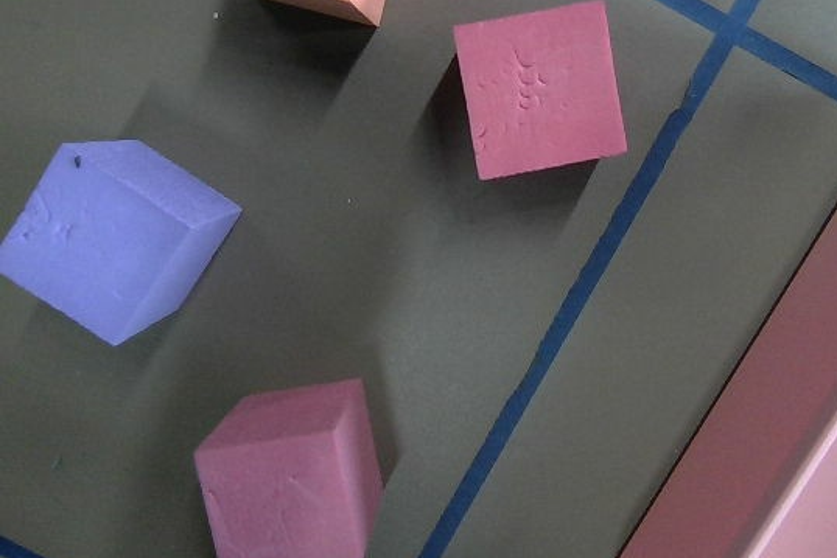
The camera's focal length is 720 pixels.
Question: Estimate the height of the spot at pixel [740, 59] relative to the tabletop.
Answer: 0 mm.

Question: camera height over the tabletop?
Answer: 346 mm.

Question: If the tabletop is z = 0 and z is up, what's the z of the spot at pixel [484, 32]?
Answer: 58 mm.

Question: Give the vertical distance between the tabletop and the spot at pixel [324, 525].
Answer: 60 mm.

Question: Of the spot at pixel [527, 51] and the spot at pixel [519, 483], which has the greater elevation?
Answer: The spot at pixel [527, 51].

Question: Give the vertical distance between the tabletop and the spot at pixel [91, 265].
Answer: 59 mm.

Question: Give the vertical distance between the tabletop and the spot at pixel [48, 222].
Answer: 59 mm.

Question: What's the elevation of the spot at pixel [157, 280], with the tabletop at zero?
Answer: 58 mm.

